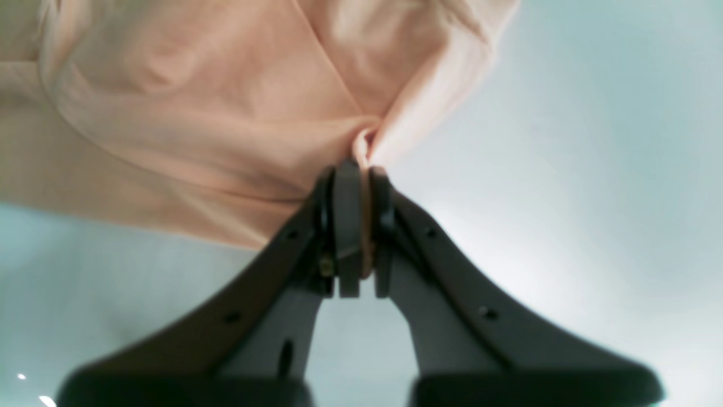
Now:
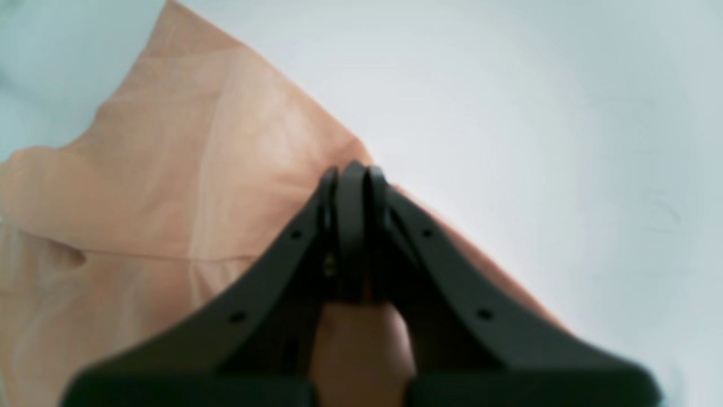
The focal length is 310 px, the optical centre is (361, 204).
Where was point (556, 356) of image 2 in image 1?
on the gripper
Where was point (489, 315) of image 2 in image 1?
on the gripper
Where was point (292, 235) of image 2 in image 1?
on the gripper
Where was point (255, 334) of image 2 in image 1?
on the gripper
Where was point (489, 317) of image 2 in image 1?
on the gripper
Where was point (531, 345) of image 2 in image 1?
on the gripper
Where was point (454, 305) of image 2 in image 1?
on the gripper
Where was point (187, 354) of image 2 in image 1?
on the gripper
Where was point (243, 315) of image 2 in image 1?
on the gripper
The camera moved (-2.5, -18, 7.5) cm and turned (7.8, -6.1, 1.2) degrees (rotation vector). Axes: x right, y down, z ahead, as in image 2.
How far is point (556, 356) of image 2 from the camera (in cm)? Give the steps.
In image 1: it moves with the camera, so can't triangulate
Depth ~ 4.9 cm
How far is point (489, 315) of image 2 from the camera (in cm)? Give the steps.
In image 1: it moves with the camera, so can't triangulate
Depth ~ 5.8 cm
